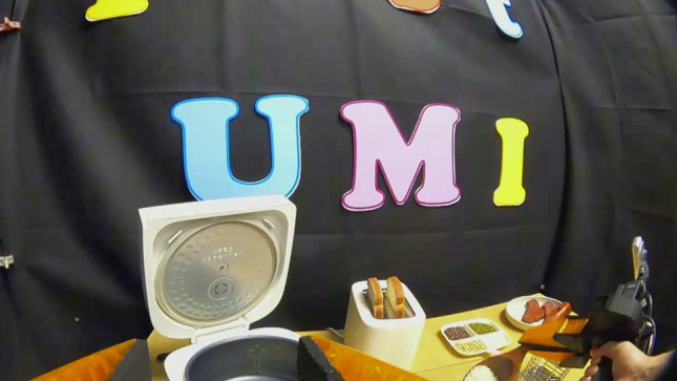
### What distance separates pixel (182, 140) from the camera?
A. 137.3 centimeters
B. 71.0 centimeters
B.

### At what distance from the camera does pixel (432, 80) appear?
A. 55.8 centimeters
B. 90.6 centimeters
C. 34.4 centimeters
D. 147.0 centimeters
B.

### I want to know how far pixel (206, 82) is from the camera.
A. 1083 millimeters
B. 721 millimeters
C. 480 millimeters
B.

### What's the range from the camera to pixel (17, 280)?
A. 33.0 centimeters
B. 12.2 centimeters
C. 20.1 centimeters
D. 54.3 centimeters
D.

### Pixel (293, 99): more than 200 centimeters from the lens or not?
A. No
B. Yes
A.

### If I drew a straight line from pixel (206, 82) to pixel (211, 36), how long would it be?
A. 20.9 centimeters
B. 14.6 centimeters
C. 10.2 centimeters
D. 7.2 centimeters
B.

